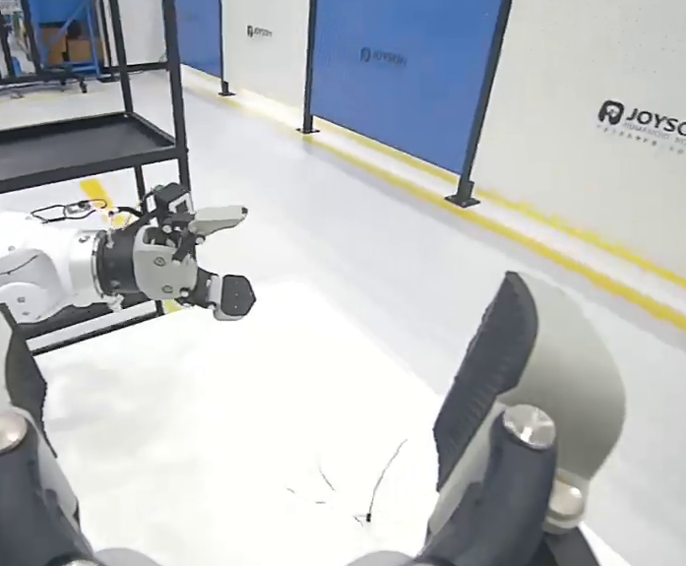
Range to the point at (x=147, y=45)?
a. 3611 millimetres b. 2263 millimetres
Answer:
a. 3611 millimetres
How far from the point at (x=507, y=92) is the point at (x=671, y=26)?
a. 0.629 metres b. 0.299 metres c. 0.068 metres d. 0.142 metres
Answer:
a. 0.629 metres
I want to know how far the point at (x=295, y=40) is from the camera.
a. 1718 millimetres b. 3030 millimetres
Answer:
b. 3030 millimetres
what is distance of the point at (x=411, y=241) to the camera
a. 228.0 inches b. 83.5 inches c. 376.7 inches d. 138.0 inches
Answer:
b. 83.5 inches
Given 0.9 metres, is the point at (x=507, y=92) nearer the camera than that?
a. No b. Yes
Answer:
a. No
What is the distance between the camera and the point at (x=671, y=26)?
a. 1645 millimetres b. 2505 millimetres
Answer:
a. 1645 millimetres
